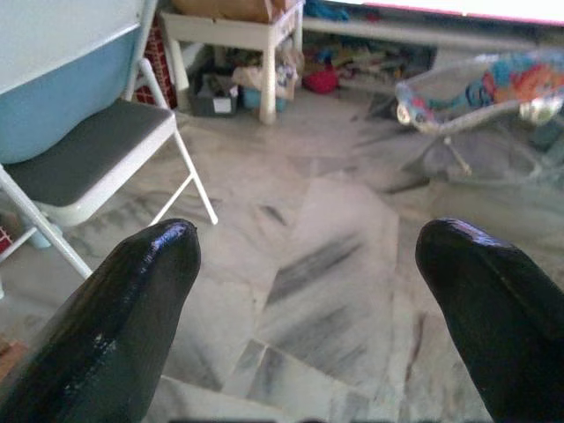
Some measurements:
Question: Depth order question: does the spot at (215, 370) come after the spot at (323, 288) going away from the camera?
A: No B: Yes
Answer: A: No

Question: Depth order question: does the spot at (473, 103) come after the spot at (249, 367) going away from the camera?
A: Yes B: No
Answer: A: Yes

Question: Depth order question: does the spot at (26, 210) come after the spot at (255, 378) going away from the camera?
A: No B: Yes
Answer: A: No

